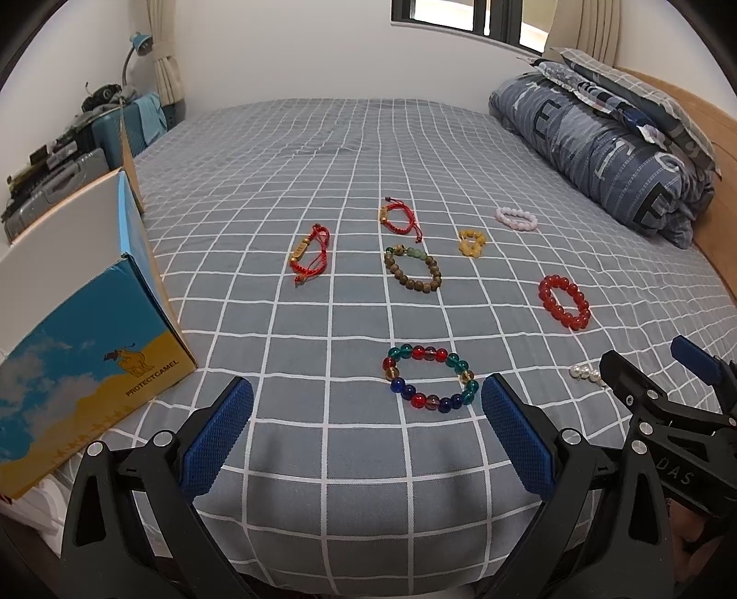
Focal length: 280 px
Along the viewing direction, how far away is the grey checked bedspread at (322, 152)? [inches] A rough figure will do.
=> ~23 in
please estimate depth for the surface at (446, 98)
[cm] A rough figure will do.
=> ~95 cm
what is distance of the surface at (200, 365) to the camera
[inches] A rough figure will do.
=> ~8 in
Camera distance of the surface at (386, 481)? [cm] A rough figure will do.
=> ~14 cm
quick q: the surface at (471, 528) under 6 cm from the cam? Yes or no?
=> no
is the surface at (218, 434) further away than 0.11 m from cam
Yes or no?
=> no
